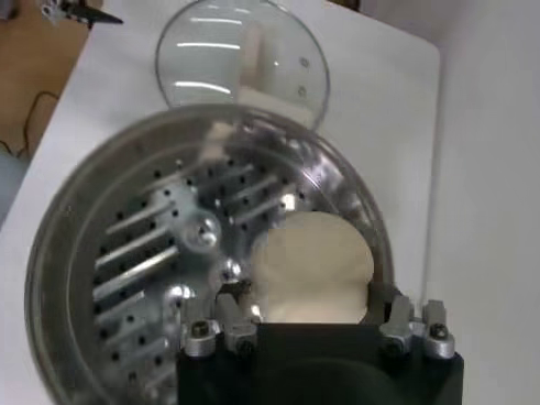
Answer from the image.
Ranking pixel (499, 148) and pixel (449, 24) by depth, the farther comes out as pixel (449, 24).
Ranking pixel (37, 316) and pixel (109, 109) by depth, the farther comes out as pixel (109, 109).
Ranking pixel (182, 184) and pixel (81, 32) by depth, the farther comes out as pixel (81, 32).
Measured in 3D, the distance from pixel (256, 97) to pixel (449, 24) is 18.7 in.
